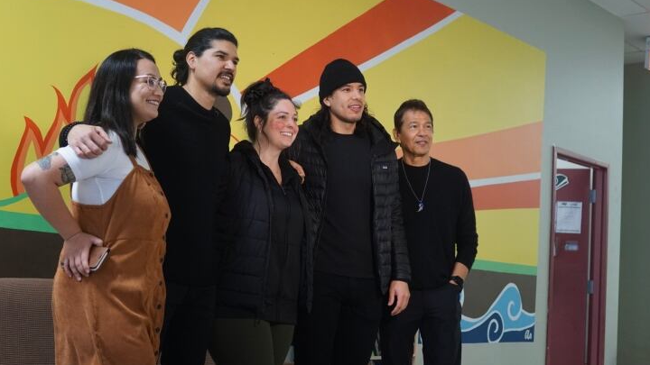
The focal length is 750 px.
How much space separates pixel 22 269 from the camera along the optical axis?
2.73 m

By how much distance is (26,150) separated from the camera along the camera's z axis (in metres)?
2.75

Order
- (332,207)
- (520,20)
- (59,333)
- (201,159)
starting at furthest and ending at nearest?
1. (520,20)
2. (332,207)
3. (201,159)
4. (59,333)

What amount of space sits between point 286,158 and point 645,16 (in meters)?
5.45

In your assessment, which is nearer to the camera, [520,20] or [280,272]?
[280,272]

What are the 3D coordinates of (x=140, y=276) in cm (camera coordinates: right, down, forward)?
(-45, 23, 180)

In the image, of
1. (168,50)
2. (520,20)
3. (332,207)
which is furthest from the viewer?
(520,20)

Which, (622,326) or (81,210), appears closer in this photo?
(81,210)

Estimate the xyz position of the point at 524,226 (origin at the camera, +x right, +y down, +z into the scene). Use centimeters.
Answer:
(152, 34, 568)

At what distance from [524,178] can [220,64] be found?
3.83m

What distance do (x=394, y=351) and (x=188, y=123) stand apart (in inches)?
55.1

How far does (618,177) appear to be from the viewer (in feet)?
23.3

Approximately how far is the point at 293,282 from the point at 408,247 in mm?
850

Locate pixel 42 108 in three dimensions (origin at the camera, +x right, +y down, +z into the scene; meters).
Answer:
(-1.06, -0.28, 2.80)

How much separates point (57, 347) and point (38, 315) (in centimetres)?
82

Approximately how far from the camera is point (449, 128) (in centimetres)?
500

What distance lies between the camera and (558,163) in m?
7.07

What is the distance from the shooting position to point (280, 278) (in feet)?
7.79

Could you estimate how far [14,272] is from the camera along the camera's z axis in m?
2.71

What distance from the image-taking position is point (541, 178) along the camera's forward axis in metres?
5.89

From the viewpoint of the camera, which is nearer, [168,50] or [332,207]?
[332,207]

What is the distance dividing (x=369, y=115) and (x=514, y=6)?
316 cm

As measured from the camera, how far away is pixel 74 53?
2.92 m
